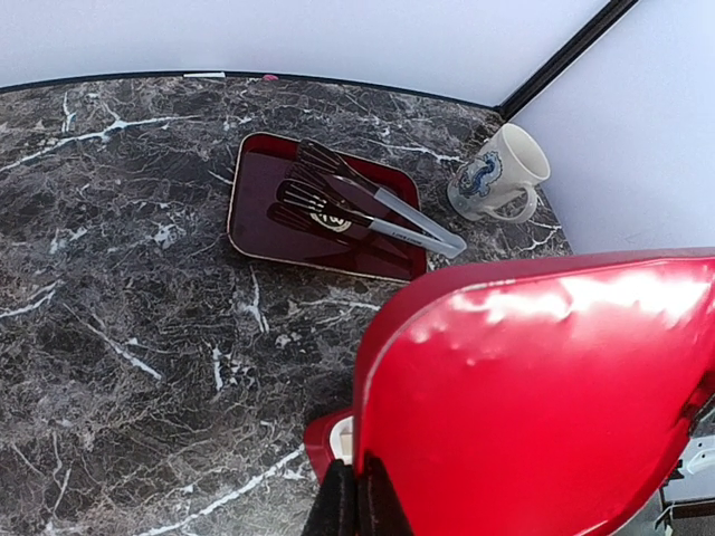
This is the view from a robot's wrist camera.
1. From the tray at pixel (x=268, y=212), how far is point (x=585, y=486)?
It comes to 38.1 centimetres.
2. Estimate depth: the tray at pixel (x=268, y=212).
About 41.5 centimetres from the camera.
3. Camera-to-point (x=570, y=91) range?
Depth: 68.6 centimetres.
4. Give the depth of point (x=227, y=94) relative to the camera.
It's roughly 45.9 centimetres from the lens.
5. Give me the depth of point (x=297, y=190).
The depth is 43.8 centimetres.
